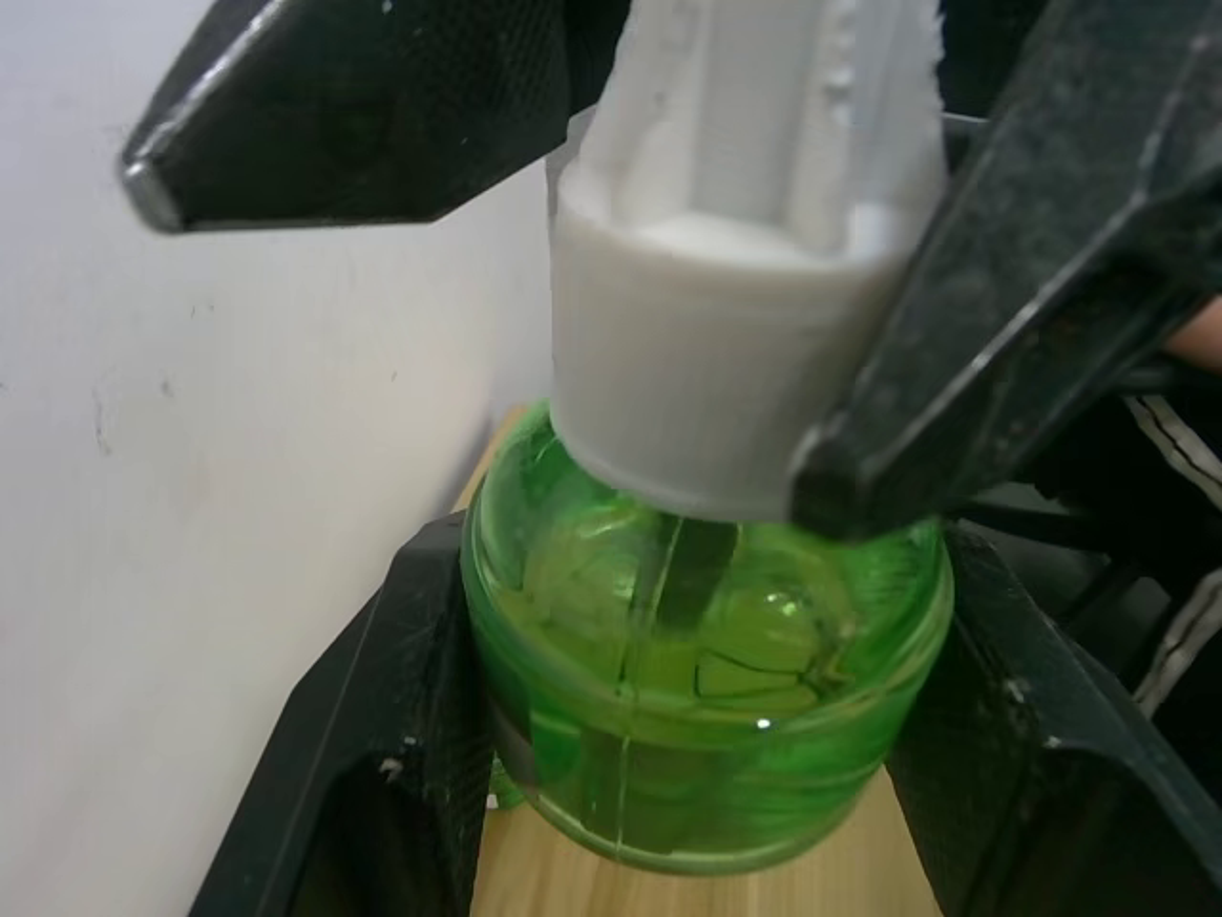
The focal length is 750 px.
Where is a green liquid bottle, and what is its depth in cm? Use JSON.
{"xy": [676, 759], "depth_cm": 5.9}
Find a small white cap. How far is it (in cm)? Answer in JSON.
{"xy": [676, 367], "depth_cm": 5.1}
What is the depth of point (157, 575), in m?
0.274
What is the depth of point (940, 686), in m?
0.067
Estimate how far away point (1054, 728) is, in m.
0.055
